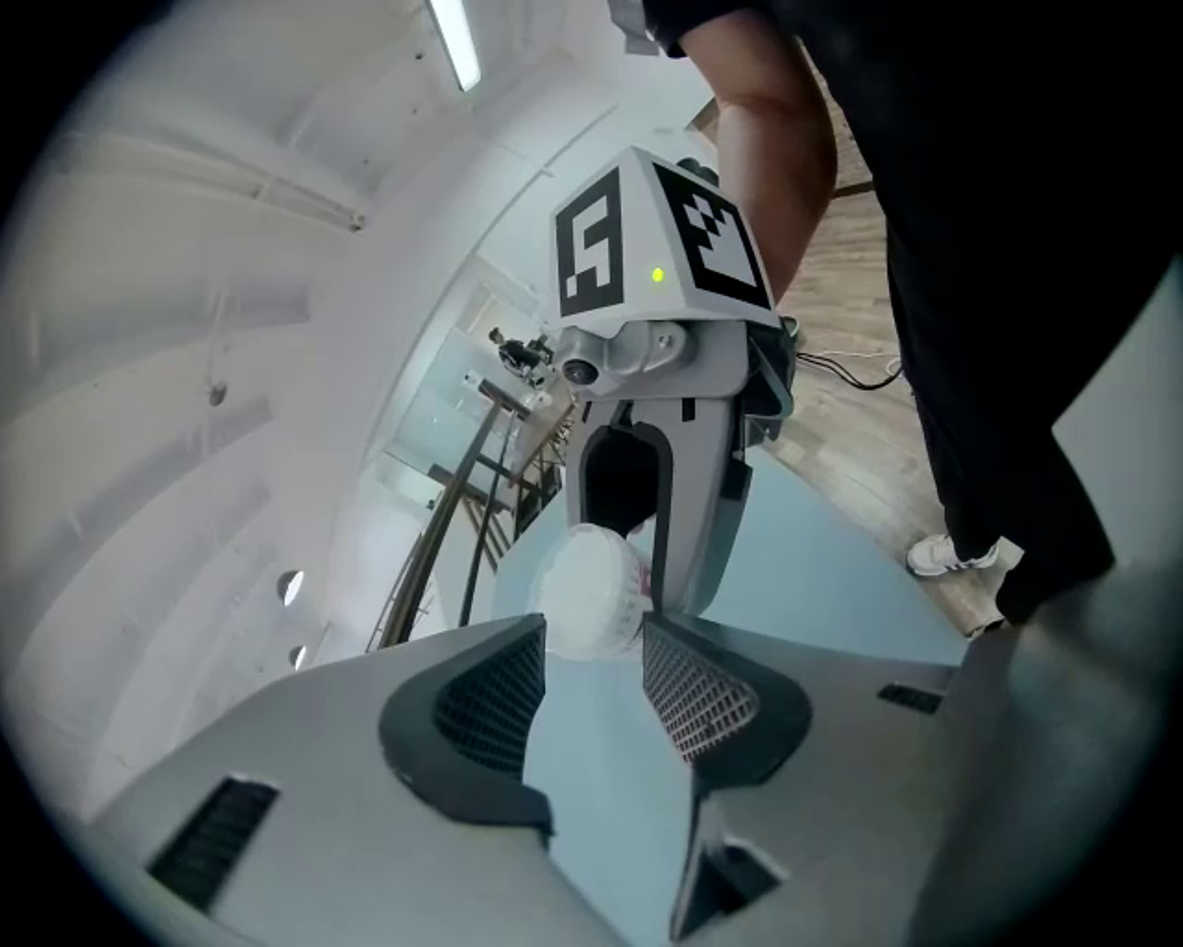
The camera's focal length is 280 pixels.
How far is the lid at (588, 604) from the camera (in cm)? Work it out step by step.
Actual size ≈ 5.4 cm
Opposite edges: (568, 660), (615, 533)
Size in pixels = √((615 − 568)² + (660 − 533)²) = 135 px
Depth = focal length × actual size ÷ size in pixels = 280 × 5.4 ÷ 135 = 11.2 cm
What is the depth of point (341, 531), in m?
3.691
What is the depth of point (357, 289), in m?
2.233
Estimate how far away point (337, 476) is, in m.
3.240
